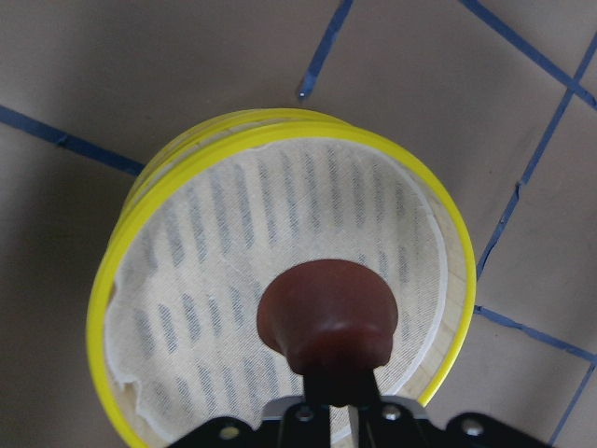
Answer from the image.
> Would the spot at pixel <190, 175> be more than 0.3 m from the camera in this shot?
no
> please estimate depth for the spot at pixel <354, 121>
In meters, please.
0.356
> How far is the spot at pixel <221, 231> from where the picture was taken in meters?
0.245
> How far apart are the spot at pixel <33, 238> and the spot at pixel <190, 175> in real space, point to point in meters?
0.176
